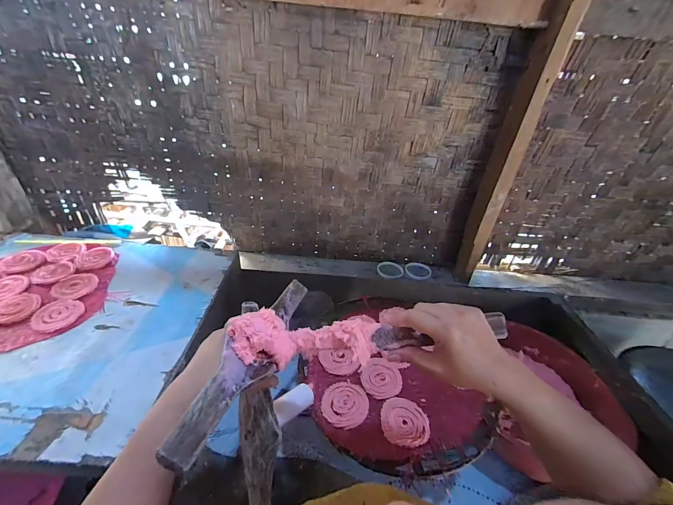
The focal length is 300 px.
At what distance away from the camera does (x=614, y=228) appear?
38.26 inches

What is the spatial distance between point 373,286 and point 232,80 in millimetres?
720

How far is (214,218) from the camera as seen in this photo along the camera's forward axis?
40.07 inches

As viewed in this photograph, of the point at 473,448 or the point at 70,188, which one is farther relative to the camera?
the point at 70,188

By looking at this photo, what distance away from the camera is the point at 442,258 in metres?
1.051

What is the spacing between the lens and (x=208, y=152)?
89.4 cm

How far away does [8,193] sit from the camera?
92.6 cm

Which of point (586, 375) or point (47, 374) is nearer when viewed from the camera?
point (47, 374)

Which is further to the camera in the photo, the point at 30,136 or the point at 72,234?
the point at 72,234

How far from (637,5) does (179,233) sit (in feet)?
4.397

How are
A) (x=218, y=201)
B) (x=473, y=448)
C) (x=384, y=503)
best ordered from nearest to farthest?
1. (x=384, y=503)
2. (x=473, y=448)
3. (x=218, y=201)

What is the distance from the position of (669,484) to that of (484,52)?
817 mm

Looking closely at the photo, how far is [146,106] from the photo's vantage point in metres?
0.832

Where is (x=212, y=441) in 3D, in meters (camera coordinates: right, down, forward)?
(-0.266, 0.404, 0.649)

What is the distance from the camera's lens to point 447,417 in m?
0.519

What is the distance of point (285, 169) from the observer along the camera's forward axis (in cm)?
89.9

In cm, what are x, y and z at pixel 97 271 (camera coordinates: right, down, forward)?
(-56.5, 4.4, 71.9)

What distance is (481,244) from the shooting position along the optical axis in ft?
3.079

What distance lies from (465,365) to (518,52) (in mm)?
773

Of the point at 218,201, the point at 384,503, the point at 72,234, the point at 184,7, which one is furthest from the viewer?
the point at 72,234

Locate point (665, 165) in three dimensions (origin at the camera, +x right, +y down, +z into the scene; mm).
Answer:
(926, -245, 853)

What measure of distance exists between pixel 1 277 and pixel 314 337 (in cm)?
79.5

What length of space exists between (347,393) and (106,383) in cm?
39.9
